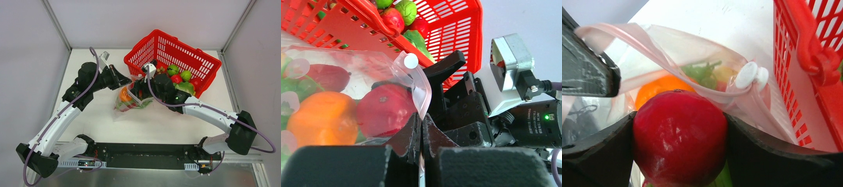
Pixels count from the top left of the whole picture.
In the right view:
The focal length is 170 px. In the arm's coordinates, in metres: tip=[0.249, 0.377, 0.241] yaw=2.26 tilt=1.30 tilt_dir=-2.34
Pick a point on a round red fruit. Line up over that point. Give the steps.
Round red fruit: at (680, 136)
Going straight down, the gripper lands at: (678, 113)
Gap right in the image ≈ 0.020 m
Gap up in the image ≈ -0.028 m
Image right, in the arm's axes = (cos(yaw), sin(yaw)) = (cos(2.26), sin(2.26)) = (-0.636, 0.772)
Image up, in the arm's axes = (-sin(yaw), cos(yaw)) = (-0.772, -0.636)
Move = gap right × image right + gap up × image up = 0.020 × (-0.636, 0.772) + (-0.028) × (-0.772, -0.636) = (0.009, 0.033) m
New position = tip + move = (0.249, 0.377) + (0.009, 0.033) = (0.258, 0.410) m
Distance to move = √(0.009² + 0.033²) = 0.034 m
Lined up already (within 0.02 m)? 0.034 ≥ 0.02, so no
